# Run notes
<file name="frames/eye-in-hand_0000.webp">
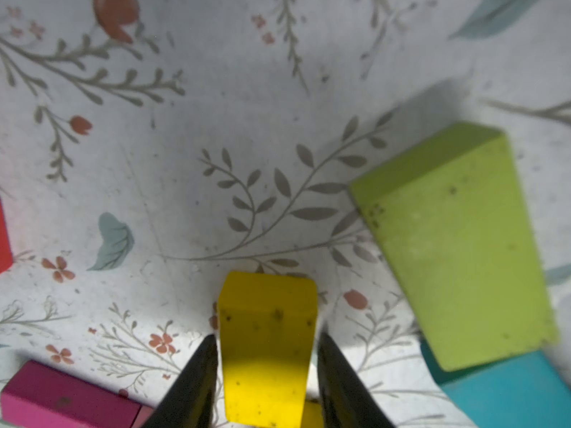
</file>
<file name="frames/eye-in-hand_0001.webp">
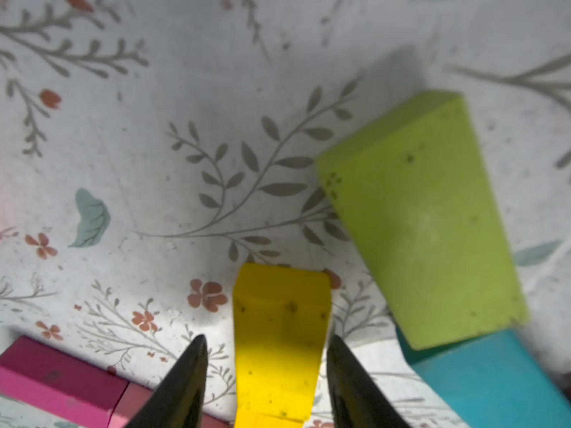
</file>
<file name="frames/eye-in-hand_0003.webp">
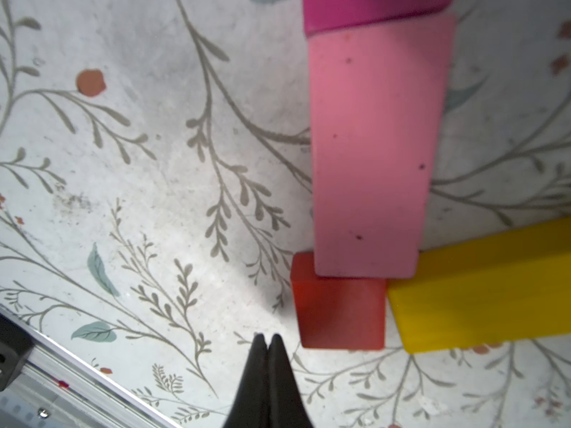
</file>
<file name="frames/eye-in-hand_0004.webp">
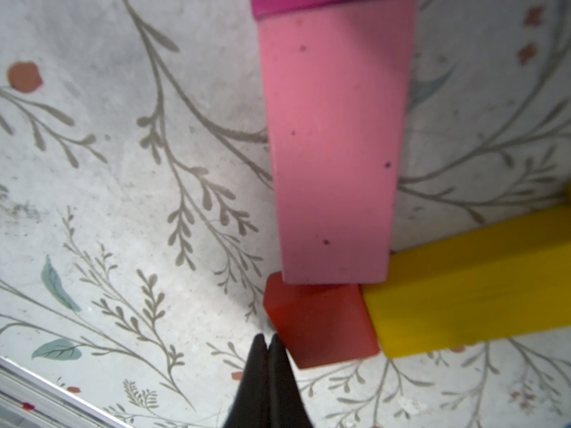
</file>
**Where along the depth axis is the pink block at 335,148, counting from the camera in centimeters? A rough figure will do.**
5 cm

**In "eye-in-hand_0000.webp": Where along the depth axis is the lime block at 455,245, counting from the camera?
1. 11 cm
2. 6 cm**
2. 6 cm

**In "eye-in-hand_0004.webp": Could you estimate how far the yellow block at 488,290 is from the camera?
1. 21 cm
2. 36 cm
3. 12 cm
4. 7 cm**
4. 7 cm

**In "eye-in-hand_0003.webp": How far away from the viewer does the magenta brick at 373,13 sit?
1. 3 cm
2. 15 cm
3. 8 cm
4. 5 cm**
4. 5 cm

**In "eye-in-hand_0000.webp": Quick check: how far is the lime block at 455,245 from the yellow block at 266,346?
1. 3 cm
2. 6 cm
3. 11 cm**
2. 6 cm

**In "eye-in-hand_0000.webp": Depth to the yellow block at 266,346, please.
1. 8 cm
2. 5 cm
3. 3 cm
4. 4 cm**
1. 8 cm

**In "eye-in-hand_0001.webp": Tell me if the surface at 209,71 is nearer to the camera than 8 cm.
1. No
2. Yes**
2. Yes

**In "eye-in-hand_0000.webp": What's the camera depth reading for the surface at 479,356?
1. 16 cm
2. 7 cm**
2. 7 cm

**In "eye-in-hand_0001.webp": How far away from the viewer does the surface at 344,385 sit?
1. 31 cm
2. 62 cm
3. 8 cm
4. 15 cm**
3. 8 cm

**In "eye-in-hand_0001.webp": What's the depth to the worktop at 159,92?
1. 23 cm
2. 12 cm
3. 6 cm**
3. 6 cm

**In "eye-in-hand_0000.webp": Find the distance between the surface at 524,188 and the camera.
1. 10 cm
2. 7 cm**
2. 7 cm

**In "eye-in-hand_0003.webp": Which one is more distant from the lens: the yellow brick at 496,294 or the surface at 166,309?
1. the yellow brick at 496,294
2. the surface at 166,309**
2. the surface at 166,309

